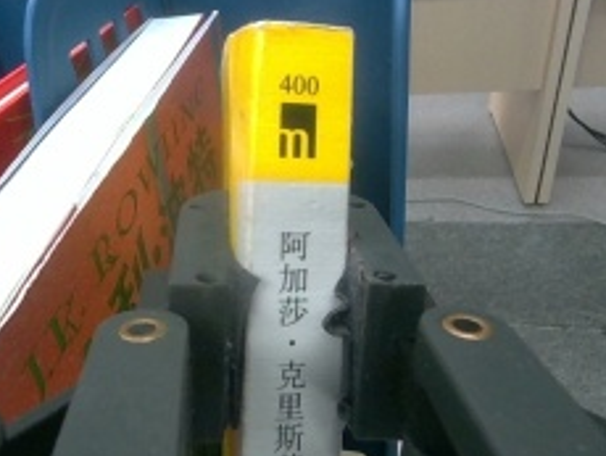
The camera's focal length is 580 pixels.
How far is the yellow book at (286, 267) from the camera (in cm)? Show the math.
Physical size ~ 1.5 cm
Edge pixels: (243, 267), (343, 267)
Size in pixels = 343 - 243 = 100 px
Distance = focal length * physical size / size in pixels = 580 * 1.5 / 100 = 8.7 cm
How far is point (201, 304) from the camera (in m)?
0.08
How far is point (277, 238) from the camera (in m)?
0.09
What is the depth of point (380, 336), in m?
0.08
